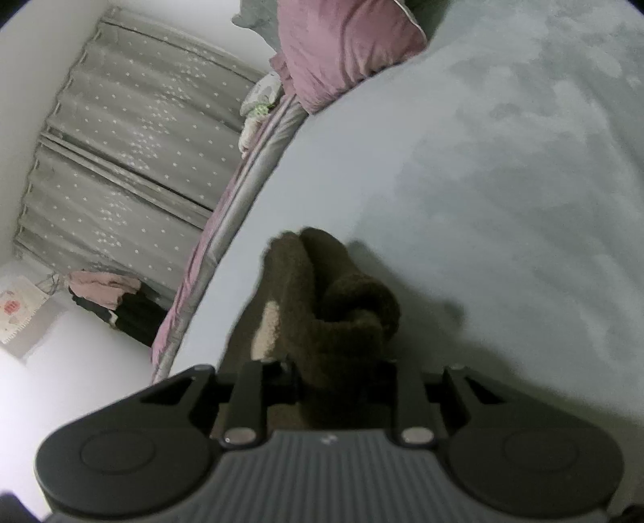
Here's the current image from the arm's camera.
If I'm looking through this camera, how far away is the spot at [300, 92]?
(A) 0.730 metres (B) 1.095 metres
A
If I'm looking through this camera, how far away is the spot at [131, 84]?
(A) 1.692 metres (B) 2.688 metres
A
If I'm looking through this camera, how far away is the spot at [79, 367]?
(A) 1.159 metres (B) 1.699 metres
B
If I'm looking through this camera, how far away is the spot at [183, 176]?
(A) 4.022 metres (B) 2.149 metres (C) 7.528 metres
B
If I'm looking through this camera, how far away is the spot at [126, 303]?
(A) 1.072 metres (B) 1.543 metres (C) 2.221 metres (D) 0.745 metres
C
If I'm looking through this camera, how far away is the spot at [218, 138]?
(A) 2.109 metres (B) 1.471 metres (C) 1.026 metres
A
